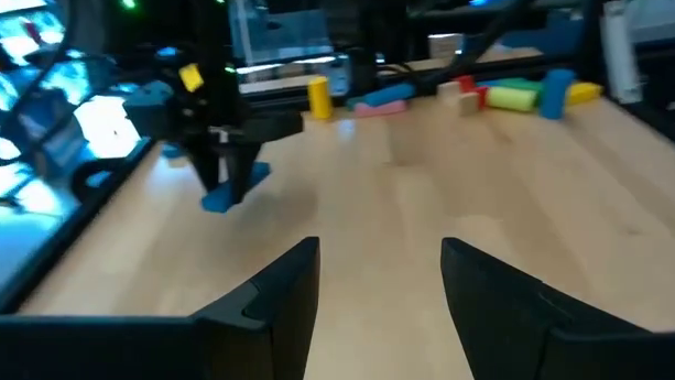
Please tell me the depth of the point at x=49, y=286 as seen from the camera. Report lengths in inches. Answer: Close to 14.1 in.
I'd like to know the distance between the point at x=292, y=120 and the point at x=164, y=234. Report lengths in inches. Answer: Roughly 8.0 in.
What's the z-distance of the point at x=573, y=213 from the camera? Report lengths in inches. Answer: Depth: 13.5 in.
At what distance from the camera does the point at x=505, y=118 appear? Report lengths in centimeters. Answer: About 50.0 cm from the camera.
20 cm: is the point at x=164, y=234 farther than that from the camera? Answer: yes
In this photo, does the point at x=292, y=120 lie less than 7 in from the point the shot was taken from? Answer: no
